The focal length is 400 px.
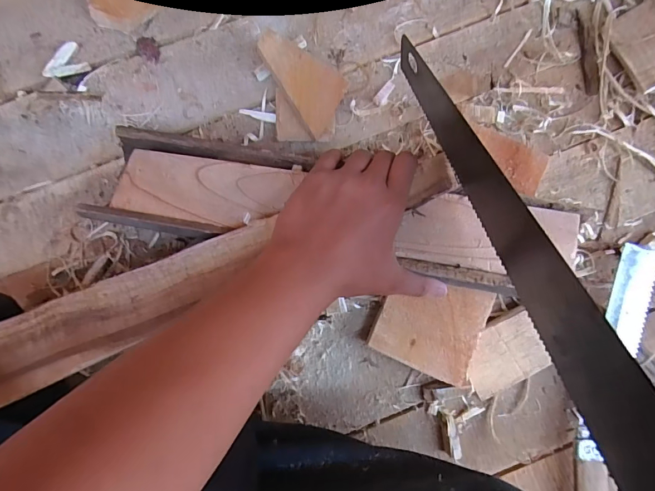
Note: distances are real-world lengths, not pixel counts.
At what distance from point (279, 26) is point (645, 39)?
36.6cm

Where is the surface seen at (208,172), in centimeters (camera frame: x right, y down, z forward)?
(-10.2, -6.3, 34.7)

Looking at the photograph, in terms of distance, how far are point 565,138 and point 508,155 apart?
0.244 feet

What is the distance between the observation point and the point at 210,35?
0.411m

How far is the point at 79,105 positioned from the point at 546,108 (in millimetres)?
470

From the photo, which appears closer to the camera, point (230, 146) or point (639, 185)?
point (230, 146)

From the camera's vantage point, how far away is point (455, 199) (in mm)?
335

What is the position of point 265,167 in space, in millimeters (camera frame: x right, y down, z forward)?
(-53, -67, 347)

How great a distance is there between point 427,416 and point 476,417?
0.050 metres

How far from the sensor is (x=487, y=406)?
399 millimetres

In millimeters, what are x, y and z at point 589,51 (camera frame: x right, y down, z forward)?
(269, -199, 415)

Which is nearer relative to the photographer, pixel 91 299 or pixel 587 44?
pixel 91 299

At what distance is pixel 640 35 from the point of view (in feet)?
1.324

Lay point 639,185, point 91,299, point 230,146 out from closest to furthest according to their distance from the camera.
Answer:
point 91,299
point 230,146
point 639,185

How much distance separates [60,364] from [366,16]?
0.416m

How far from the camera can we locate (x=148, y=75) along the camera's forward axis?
15.98 inches

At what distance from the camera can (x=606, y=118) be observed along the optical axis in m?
0.411

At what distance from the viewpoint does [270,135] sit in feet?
1.341

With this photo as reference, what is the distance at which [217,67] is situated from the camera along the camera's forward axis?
1.344 feet

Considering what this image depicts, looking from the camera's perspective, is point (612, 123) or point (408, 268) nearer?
point (408, 268)

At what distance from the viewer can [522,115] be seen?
413 mm

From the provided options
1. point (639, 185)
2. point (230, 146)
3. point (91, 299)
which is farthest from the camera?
point (639, 185)

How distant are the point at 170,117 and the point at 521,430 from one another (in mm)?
467
